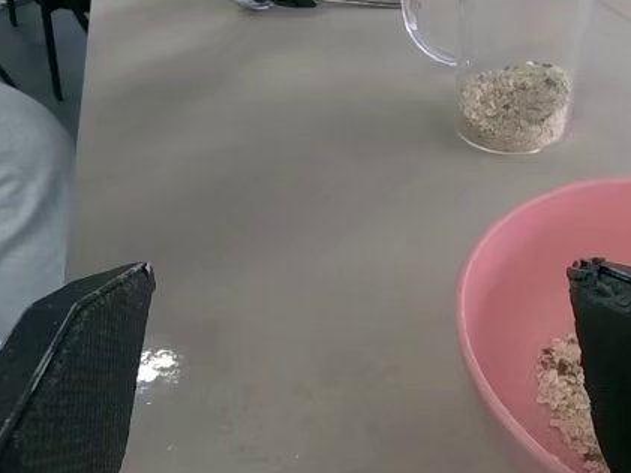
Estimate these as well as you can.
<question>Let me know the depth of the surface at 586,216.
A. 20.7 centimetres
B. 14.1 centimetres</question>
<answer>A</answer>
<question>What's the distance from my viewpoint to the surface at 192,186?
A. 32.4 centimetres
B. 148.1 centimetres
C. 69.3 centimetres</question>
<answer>A</answer>
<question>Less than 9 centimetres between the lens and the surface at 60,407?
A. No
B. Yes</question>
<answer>B</answer>
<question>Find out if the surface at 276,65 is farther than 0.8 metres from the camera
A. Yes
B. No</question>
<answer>B</answer>
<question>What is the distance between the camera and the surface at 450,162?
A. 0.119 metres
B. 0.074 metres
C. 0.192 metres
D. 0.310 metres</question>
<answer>D</answer>
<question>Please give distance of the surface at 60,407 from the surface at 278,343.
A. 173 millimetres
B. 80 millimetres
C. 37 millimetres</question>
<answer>A</answer>
